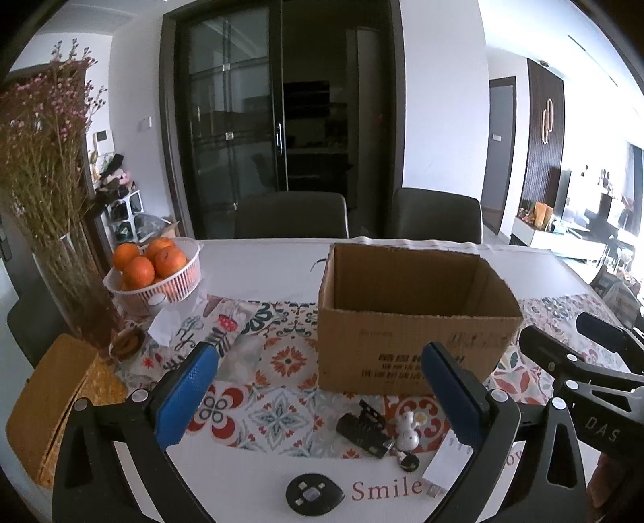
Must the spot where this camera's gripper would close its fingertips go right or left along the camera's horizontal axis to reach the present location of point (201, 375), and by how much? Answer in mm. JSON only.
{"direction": "left", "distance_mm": 49}

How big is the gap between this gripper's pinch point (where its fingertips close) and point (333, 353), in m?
0.138

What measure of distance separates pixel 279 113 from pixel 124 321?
1394 mm

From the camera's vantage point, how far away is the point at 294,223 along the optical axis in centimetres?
75.1

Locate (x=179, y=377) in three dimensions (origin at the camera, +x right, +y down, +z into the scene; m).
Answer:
(-0.052, 0.039, 0.075)

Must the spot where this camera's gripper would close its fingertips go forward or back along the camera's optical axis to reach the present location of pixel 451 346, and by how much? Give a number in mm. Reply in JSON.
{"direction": "forward", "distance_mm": 95}

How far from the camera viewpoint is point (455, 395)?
0.072 meters

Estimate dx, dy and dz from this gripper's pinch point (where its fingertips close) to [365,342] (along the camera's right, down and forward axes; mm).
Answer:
(46, 34, 109)

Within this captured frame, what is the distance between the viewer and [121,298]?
0.393m

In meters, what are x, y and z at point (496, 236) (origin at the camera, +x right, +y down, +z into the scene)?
(2.238, -0.467, 2.513)

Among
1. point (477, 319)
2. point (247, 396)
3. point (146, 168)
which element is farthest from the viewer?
point (146, 168)

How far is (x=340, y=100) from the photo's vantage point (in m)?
1.326

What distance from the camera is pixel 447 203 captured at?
2.690ft

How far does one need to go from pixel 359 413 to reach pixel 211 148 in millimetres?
1715

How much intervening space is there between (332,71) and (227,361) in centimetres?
169.7

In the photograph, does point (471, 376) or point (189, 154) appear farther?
point (189, 154)

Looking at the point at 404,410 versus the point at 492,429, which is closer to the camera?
the point at 492,429

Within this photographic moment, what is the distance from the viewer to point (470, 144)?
119.0 centimetres

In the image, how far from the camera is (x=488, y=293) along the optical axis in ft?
0.943

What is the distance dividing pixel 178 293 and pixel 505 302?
1.865 ft

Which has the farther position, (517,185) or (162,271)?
(517,185)

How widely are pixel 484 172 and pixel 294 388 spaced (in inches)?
66.95

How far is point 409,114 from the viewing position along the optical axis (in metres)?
1.140

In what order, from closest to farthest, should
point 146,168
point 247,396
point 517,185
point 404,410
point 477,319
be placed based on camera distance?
point 477,319 → point 404,410 → point 247,396 → point 146,168 → point 517,185

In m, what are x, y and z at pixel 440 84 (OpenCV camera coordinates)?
(0.712, -1.117, 1.006)

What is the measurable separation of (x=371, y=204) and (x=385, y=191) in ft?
0.461

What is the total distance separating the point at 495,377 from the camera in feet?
0.960
